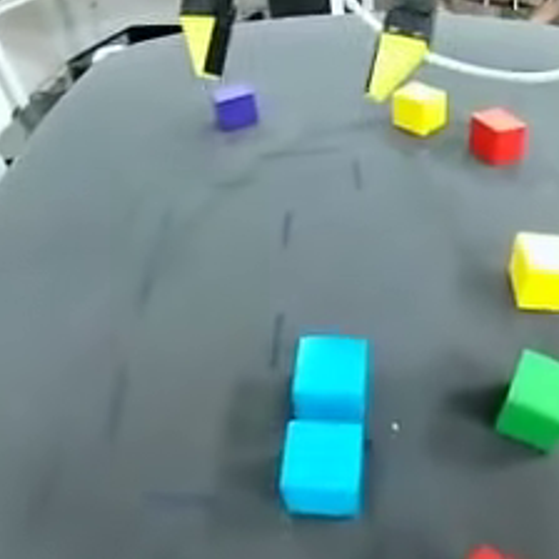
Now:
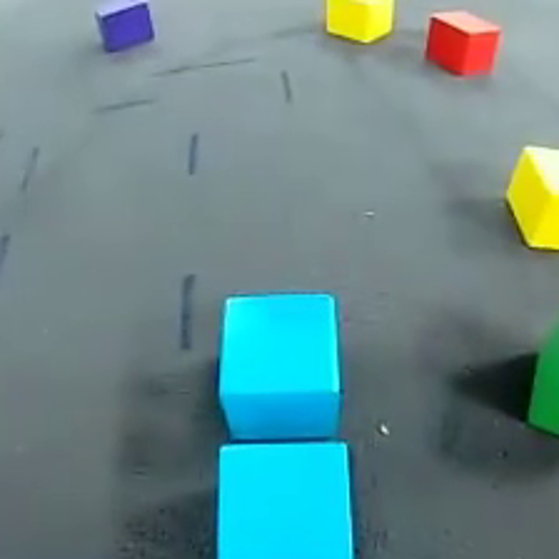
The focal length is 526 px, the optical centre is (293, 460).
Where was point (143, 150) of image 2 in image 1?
[249, 222]
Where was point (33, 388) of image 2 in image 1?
[168, 383]
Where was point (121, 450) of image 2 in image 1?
[225, 427]
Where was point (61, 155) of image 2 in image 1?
[187, 219]
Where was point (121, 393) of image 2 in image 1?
[228, 391]
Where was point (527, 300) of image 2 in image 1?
[510, 345]
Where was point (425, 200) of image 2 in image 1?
[447, 272]
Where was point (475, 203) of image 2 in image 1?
[486, 271]
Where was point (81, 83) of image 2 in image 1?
[199, 158]
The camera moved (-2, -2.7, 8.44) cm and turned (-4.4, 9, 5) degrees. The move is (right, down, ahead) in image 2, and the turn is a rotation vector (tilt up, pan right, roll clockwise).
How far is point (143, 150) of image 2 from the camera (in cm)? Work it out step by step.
Match in image 1: (249, 222)
Lens distortion: too large to triangulate
Depth ≈ 20.5 cm
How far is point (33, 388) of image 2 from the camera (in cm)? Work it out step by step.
Match in image 1: (168, 383)
Lens distortion: too large to triangulate
Depth ≈ 16.4 cm
